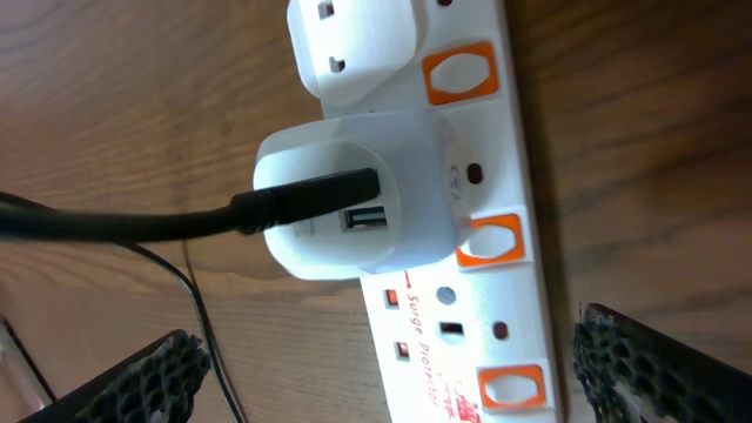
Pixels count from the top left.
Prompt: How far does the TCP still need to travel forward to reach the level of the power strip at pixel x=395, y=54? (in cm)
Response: 6 cm.

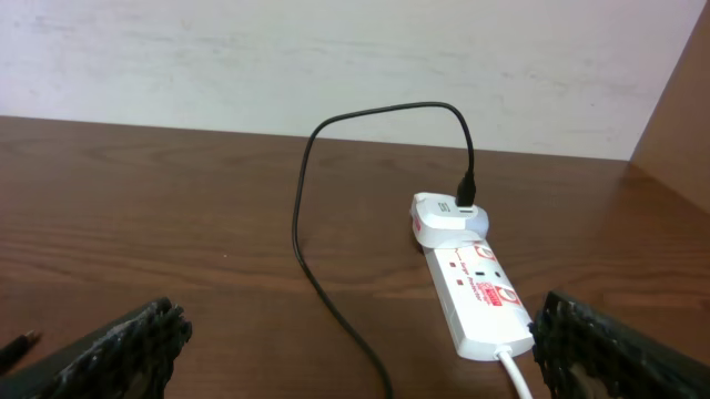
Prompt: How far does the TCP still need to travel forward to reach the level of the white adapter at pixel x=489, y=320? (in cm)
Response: 14 cm.

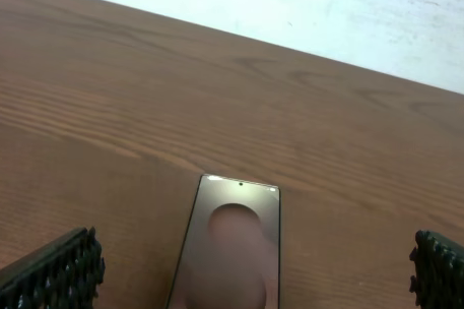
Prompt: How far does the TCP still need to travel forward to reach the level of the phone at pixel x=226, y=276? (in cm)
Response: 10 cm.

